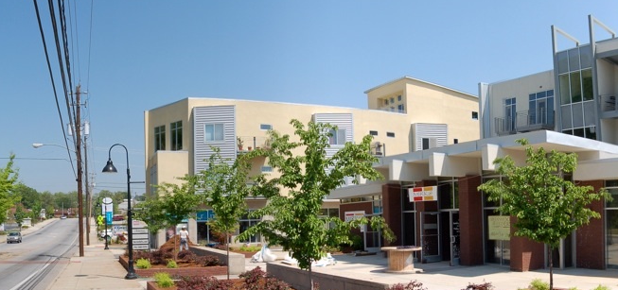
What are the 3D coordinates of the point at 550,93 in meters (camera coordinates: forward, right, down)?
(40.62, 15.52, -3.31)

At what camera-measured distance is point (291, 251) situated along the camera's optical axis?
34.7 ft

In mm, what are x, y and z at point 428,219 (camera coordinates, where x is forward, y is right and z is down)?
(25704, 4824, 3017)

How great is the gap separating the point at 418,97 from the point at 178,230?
83.7 ft

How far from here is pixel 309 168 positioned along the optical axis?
10157 mm

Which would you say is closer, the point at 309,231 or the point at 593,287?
the point at 309,231

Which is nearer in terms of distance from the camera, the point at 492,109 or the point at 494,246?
the point at 494,246

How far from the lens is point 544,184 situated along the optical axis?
1252cm

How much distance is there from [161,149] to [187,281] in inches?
1744

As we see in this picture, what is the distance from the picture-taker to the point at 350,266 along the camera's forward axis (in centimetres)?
2471

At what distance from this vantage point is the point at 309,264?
1045 cm

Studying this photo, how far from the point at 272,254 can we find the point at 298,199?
2303 cm

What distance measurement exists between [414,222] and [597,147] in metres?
9.54

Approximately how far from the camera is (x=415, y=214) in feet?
83.8

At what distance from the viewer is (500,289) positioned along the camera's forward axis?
1589 cm

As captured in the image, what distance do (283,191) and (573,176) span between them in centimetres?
3353

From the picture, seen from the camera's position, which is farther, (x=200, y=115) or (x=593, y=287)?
(x=200, y=115)

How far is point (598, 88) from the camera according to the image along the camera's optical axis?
3703 centimetres

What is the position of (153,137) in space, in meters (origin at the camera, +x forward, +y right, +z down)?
(60.00, -13.60, -0.55)

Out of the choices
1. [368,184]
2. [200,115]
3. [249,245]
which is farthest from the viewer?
[200,115]

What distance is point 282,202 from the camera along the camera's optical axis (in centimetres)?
1017

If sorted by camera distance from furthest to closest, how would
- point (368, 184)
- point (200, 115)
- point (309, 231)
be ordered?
point (200, 115) → point (368, 184) → point (309, 231)

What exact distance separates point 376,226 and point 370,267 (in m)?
13.6
